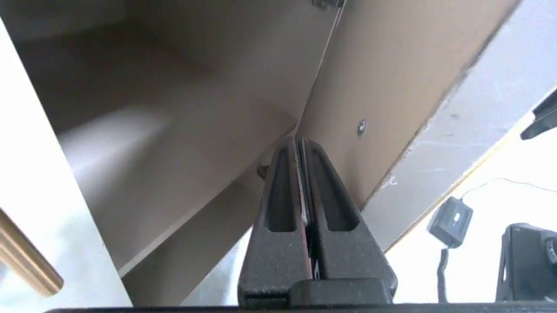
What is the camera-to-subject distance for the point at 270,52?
480 millimetres

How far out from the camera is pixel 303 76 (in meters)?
0.47

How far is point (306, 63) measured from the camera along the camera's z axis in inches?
17.87

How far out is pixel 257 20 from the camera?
1.528ft

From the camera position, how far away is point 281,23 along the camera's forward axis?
0.45m

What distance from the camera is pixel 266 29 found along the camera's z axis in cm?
46.4

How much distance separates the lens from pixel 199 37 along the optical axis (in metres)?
0.54

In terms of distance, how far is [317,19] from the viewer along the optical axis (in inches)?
16.28
